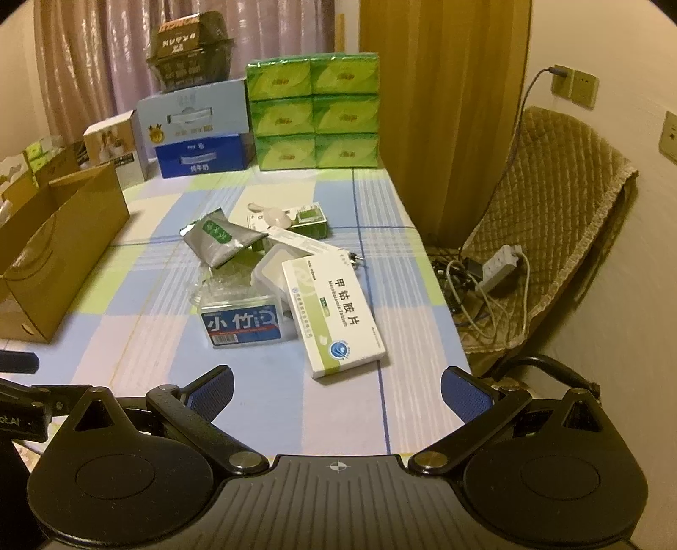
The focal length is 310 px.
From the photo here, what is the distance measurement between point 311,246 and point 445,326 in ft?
0.616

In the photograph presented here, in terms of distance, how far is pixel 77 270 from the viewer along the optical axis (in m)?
0.381

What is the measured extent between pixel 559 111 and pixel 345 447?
884mm

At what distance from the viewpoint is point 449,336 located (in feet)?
1.091

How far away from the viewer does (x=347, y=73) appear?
50.6 cm

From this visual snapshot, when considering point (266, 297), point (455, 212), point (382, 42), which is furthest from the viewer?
point (455, 212)

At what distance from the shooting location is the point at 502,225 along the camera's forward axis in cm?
82.1

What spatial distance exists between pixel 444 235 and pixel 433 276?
0.731 m

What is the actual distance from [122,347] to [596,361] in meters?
0.909

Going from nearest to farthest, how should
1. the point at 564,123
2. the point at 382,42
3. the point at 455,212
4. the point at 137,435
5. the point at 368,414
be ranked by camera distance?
the point at 137,435, the point at 368,414, the point at 564,123, the point at 382,42, the point at 455,212

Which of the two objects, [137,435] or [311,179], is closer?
[137,435]

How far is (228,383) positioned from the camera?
118 millimetres

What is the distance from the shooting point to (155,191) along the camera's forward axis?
0.621 metres

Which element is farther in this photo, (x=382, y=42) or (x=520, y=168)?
(x=520, y=168)

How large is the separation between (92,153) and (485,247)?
1.150 meters

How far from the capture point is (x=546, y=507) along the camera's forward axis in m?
0.036

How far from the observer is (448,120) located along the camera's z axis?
781mm

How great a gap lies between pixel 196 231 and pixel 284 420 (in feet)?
0.960

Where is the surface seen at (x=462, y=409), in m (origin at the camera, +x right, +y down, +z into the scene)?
(0.048, 0.046, 0.110)

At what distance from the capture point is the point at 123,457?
48 millimetres

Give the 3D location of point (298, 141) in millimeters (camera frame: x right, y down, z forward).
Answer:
(-82, -315, 607)

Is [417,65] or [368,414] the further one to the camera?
[417,65]

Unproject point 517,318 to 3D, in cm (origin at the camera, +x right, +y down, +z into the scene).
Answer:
(47.7, 7.2, 74.4)
